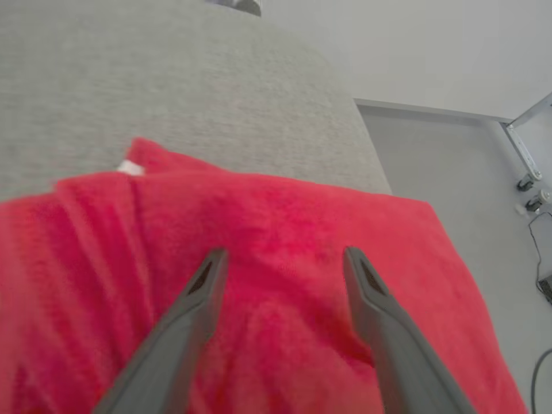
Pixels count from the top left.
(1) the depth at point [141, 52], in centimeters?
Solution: It's 21.6cm away.
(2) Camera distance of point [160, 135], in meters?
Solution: Depth: 0.183m.
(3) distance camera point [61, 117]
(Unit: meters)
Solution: About 0.164m.
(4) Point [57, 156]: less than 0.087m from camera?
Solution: no
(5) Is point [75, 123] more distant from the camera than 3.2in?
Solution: yes
